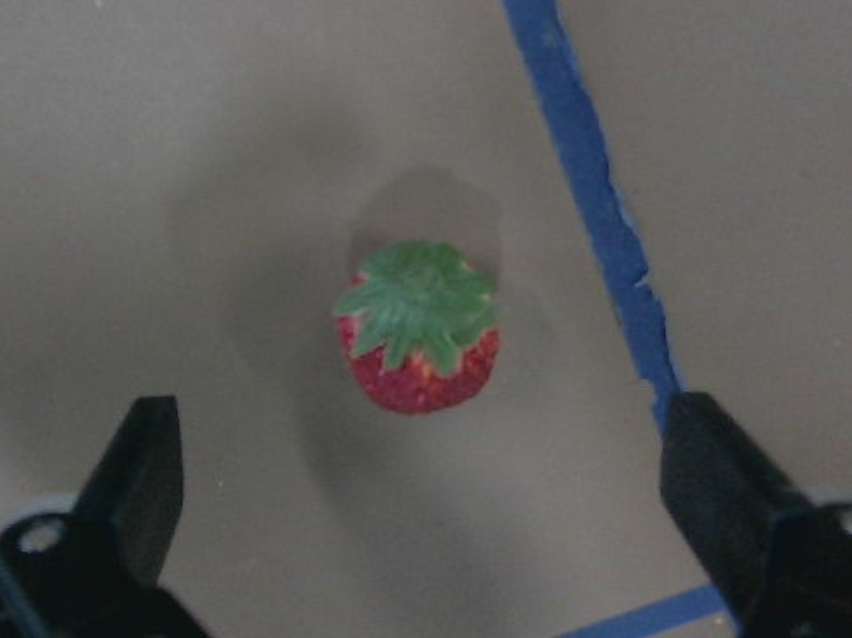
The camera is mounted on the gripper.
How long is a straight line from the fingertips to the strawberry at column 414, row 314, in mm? approximately 26 mm
